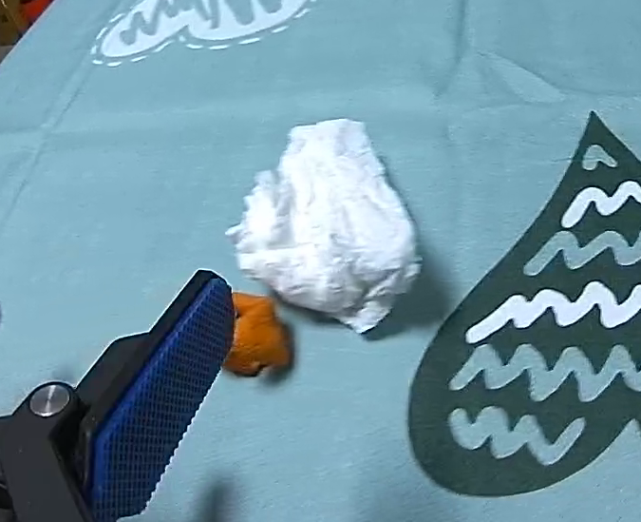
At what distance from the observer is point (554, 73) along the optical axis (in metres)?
0.247

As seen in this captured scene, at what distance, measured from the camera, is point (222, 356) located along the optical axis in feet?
0.385

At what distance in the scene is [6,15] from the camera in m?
2.116

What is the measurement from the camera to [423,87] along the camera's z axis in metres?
0.266

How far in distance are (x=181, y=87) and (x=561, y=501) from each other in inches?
11.01

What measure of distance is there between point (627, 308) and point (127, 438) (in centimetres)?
16.4

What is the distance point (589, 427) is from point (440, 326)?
2.43 inches

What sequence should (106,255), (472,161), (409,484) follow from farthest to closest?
(106,255), (472,161), (409,484)

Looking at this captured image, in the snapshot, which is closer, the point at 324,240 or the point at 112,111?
the point at 324,240

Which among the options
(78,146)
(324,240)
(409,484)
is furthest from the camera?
(78,146)

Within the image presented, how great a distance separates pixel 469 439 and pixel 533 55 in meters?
0.186

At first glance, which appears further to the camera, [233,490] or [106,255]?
[106,255]

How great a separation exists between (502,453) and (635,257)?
0.085 m

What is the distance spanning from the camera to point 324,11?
1.069 feet

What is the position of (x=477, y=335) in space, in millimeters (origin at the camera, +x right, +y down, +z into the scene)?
(52, 26, 194)

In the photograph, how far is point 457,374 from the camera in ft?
0.621

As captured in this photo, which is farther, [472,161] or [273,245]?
[472,161]

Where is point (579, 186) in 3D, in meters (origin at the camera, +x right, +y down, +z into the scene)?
(0.101, -0.027, 0.212)

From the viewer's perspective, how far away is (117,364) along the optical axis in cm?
9.3

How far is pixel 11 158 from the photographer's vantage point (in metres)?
0.336

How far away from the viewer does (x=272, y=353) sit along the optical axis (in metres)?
0.203

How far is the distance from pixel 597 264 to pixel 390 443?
0.314 feet

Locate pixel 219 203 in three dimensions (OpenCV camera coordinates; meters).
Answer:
(-0.046, -0.024, 0.263)
